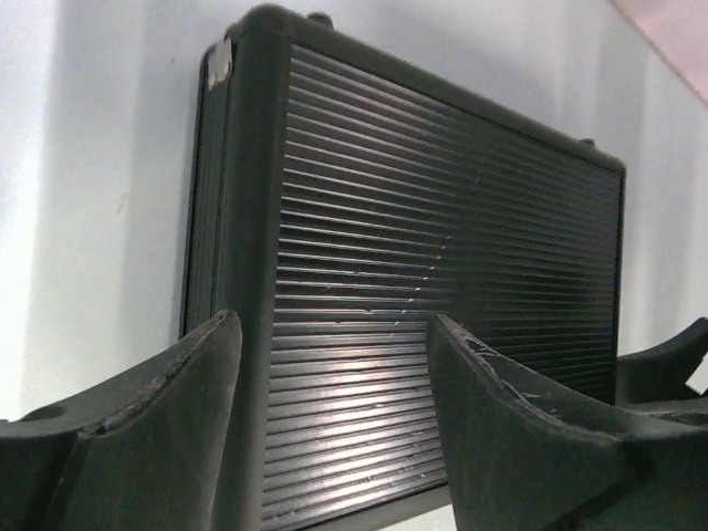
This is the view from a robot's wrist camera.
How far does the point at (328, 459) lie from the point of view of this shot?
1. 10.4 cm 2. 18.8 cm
2.
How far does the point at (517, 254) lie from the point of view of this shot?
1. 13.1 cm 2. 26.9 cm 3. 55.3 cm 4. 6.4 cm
2.
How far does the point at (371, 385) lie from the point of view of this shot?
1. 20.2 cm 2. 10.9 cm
1.
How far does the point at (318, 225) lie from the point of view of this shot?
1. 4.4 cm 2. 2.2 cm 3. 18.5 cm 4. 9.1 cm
3.
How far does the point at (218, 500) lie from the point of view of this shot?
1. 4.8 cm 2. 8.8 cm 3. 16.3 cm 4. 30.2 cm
3.
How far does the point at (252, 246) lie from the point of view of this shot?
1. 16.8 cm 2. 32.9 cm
1.
